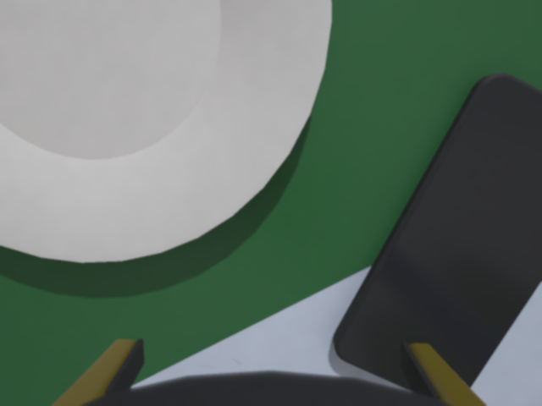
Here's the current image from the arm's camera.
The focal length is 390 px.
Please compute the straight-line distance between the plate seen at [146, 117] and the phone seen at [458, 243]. ~6 inches
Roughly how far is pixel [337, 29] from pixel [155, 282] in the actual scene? Roughly 5 inches in a straight line.
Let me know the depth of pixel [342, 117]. Around 7 inches.
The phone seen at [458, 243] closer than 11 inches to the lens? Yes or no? yes
